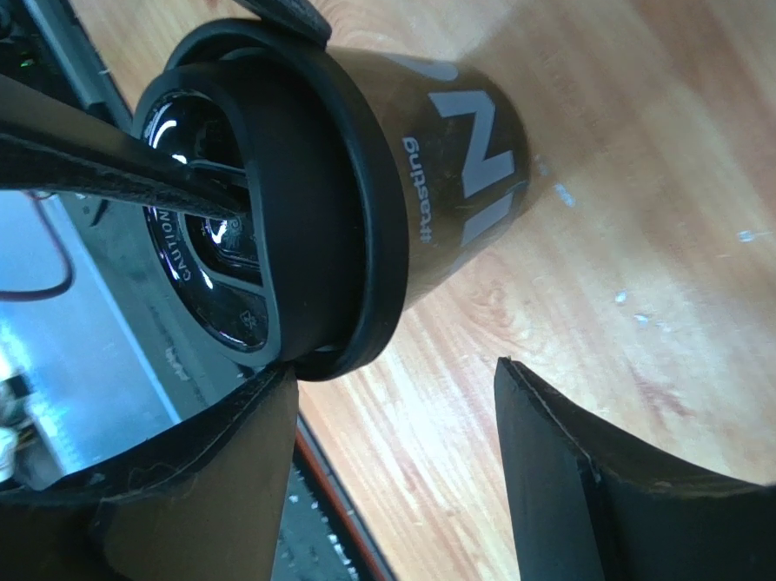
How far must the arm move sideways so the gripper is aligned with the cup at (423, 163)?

Right: 6 millimetres

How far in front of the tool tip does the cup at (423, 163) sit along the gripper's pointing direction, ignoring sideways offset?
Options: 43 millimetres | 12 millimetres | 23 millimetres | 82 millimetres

23 millimetres

